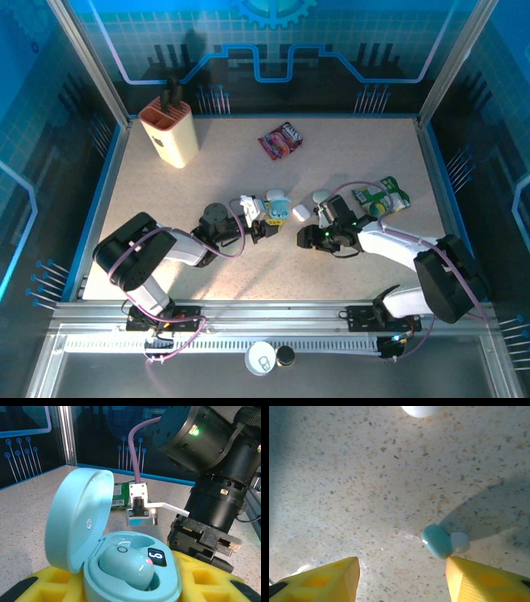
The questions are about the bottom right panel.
1. the move, not forward, that aims the claw at the loose earbud at pixel (440,541)? No need to be exact.
Right: 1 inch; up: 0 inches
2. Report the depth value at the loose earbud at pixel (440,541). No need to be exact.
4 inches
